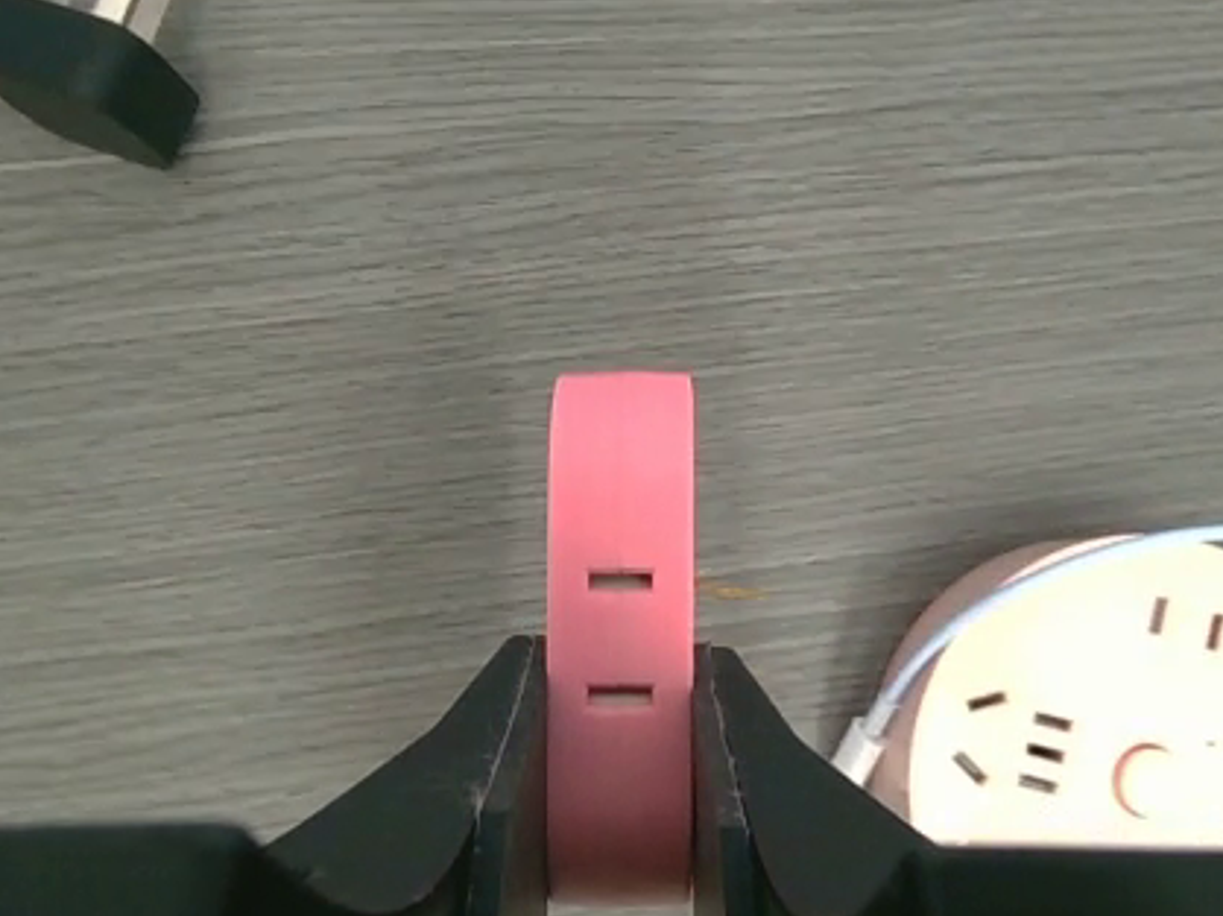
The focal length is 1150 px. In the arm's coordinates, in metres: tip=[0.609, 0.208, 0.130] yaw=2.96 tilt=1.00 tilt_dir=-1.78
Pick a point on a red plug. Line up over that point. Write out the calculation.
Red plug: at (621, 633)
Where the gripper would land: (623, 666)
Error right in the image ≈ -0.001 m
Error up in the image ≈ 0.004 m
Image right, in the arm's axes = (cos(yaw), sin(yaw)) = (cos(2.96), sin(2.96)) = (-0.984, 0.181)
Image up, in the arm's axes = (-sin(yaw), cos(yaw)) = (-0.181, -0.984)
Move = error right · image right + error up · image up = -0.001 · (-0.984, 0.181) + 0.004 · (-0.181, -0.984) = (0.000, -0.004) m
Target = tip + move = (0.609, 0.208) + (0.000, -0.004) = (0.609, 0.204) m
Distance to move = √(0.000² + (-0.004)²) = 0.004 m
Lined up to begin with (within 0.02 m)? 0.004 < 0.02, so yes
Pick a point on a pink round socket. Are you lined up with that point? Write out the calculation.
Pink round socket: at (1154, 721)
Where the gripper would land: (623, 666)
Error right in the image ≈ 0.109 m
Error up in the image ≈ -0.010 m
Image right, in the arm's axes = (cos(yaw), sin(yaw)) = (cos(2.96), sin(2.96)) = (-0.984, 0.181)
Image up, in the arm's axes = (-sin(yaw), cos(yaw)) = (-0.181, -0.984)
Move = error right · image right + error up · image up = 0.109 · (-0.984, 0.181) + (-0.010) · (-0.181, -0.984) = (-0.105, 0.030) m
Target = tip + move = (0.609, 0.208) + (-0.105, 0.030) = (0.504, 0.238) m
Distance to move = √((-0.105)² + 0.030²) = 0.109 m
Lined up (within 0.02 m)? 0.109 ≥ 0.02, so no
